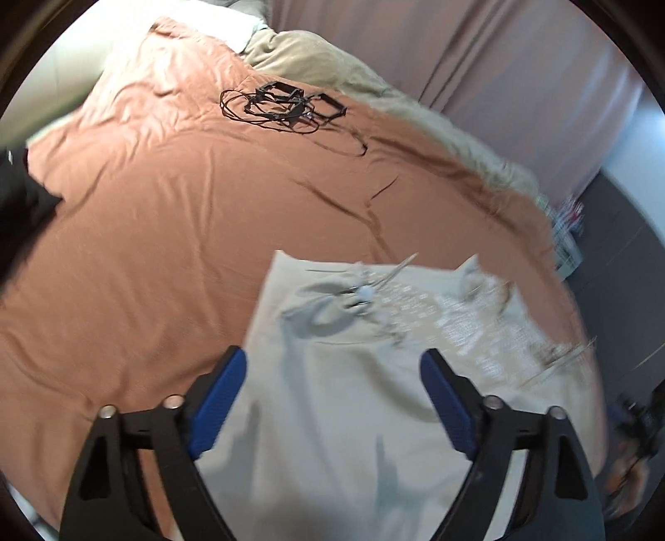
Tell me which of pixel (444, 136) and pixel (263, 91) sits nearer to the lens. pixel (263, 91)
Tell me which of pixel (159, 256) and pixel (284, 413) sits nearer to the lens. pixel (284, 413)
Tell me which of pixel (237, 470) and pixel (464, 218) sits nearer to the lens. pixel (237, 470)
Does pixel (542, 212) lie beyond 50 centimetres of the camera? Yes
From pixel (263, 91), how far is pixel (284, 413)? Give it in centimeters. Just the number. 68.5
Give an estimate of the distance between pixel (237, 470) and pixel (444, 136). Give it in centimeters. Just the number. 105.8
